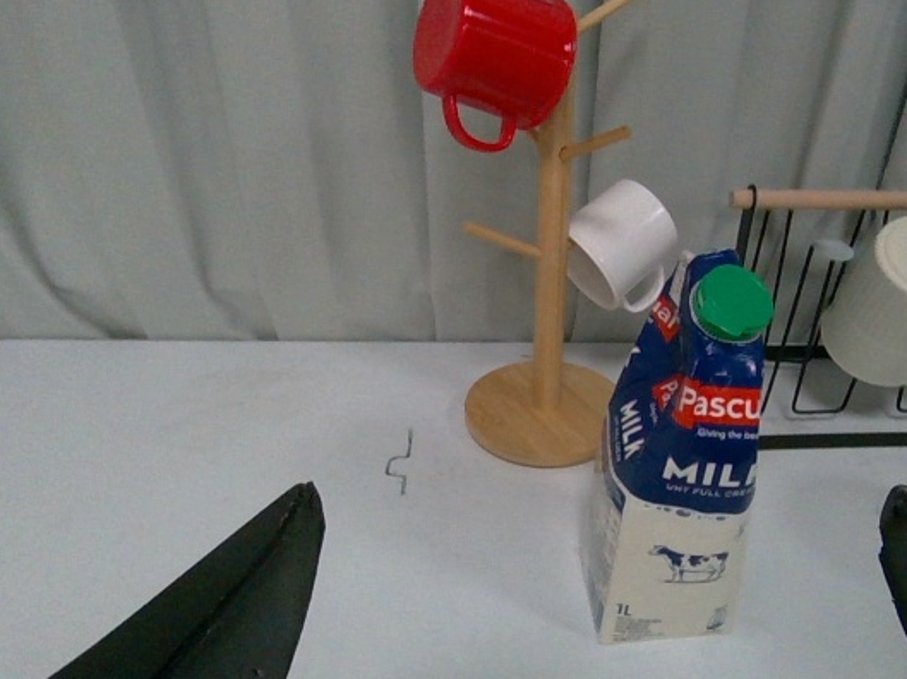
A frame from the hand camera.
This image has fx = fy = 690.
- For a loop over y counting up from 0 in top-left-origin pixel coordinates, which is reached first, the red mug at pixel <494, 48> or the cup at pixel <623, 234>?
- the red mug
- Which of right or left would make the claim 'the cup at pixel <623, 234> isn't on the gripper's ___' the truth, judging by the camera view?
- left
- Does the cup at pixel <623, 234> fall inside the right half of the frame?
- yes
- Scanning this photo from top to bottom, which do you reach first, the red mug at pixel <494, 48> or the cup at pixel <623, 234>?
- the red mug
